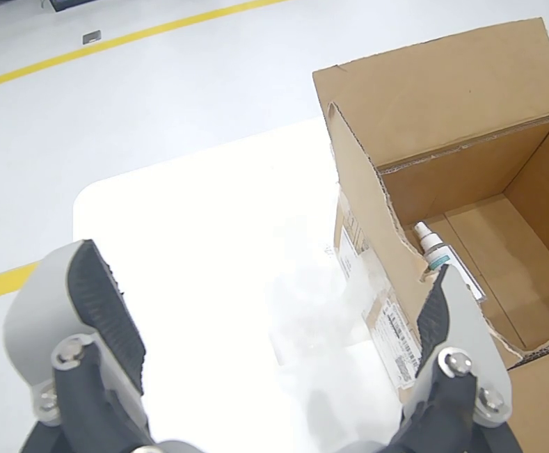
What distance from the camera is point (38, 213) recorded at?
1.38 meters

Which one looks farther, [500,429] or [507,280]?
[507,280]

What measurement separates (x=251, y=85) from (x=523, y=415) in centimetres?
172.1

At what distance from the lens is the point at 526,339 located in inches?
16.33

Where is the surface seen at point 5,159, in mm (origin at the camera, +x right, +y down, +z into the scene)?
(-1303, -331, 1572)

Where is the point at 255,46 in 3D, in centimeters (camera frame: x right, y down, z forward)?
(-10.3, -97.8, 186.9)

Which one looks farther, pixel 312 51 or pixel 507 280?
pixel 312 51

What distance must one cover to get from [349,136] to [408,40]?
6.233 feet

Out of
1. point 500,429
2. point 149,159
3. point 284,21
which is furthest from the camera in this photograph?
point 284,21

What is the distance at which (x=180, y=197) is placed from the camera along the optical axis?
1.961 ft

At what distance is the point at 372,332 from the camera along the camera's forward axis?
1.358 feet

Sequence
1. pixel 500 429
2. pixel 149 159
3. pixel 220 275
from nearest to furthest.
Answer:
pixel 500 429
pixel 220 275
pixel 149 159

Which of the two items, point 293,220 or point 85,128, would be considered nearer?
point 293,220

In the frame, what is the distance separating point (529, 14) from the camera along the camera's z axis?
1.87m

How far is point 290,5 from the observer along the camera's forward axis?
6.806ft

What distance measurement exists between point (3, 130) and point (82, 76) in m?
0.51

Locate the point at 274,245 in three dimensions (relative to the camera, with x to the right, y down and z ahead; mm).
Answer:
(0, 30, 533)

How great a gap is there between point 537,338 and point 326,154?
42.7 cm

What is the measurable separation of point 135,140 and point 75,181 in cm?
32.3

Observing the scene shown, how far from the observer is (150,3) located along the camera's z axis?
7.303 ft

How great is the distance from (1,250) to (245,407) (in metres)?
1.40

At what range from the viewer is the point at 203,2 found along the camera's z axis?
7.129 ft

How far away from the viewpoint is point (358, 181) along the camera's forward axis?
285 millimetres
